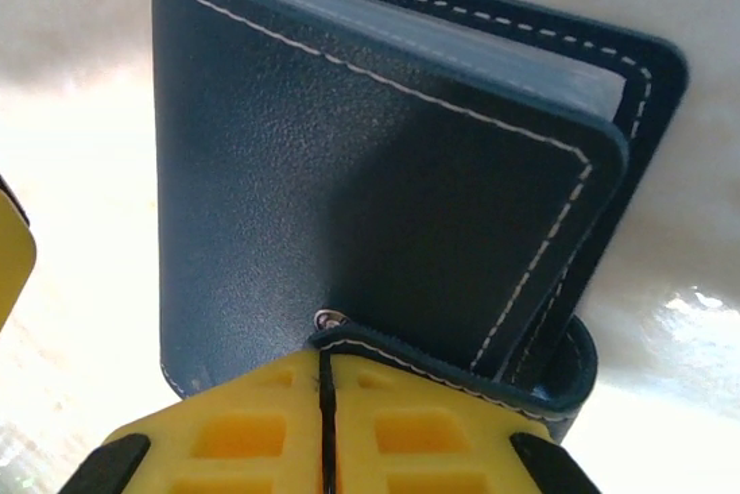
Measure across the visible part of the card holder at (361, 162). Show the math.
Physical size ≈ 7.8 cm
Edges: (157, 161), (652, 153)
Size in pixels = √((652 - 157)² + (161 - 153)²) = 495 px
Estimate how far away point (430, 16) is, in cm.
7.4
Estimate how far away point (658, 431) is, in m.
0.086
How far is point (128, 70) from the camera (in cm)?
11.7
